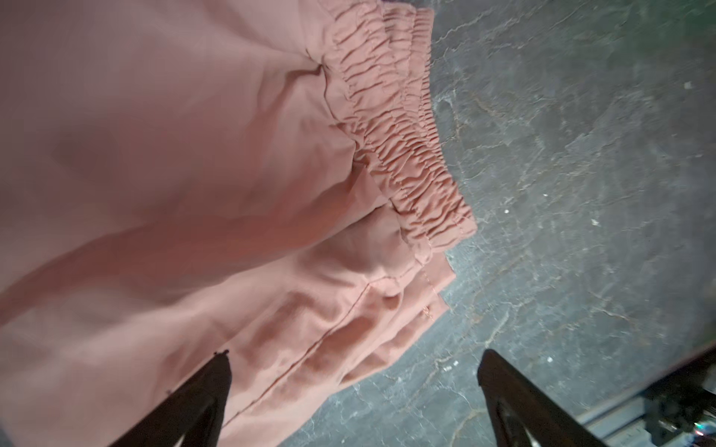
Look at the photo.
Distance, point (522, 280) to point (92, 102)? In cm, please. That's roughly 30.1cm.
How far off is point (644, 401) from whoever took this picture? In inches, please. Approximately 10.9in.
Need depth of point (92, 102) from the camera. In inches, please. Roughly 4.6in from the viewpoint.
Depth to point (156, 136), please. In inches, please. Around 5.0in.
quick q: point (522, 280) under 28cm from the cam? yes
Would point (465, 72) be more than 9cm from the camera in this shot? yes
